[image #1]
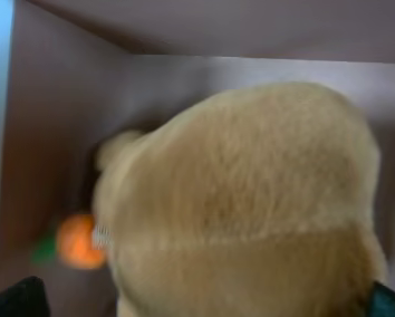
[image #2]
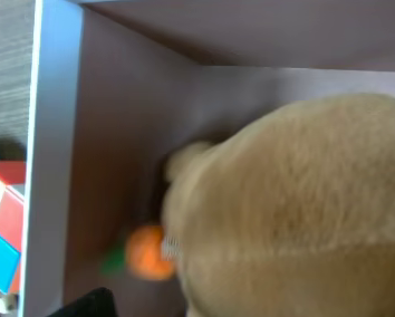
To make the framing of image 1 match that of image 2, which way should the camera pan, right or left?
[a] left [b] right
a
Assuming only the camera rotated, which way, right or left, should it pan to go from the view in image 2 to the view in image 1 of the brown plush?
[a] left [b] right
b
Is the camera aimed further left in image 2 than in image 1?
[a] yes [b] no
a
